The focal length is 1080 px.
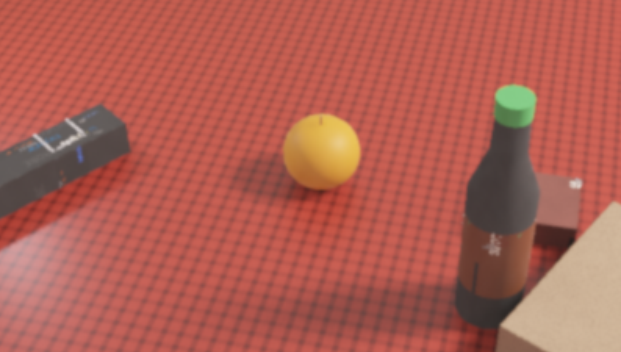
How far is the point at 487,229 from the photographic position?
868 mm

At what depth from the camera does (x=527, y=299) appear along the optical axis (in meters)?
0.89

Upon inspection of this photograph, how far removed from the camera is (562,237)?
1008 mm

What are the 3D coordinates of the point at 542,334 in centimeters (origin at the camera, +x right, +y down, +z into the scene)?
(18.6, 12.7, 86.0)

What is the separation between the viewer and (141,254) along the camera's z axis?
1023mm

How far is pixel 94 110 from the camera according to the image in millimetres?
1129

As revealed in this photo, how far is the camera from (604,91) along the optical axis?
1204 millimetres

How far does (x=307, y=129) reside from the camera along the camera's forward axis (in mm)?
1052

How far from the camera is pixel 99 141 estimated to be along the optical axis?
1100mm
